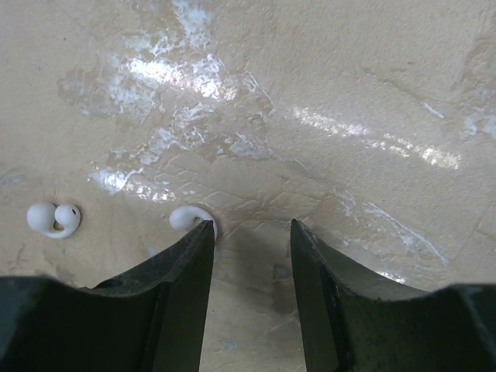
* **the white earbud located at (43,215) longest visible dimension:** 2.7 cm
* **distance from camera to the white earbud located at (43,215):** 17.2 cm
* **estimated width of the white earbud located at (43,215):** 1.8 cm
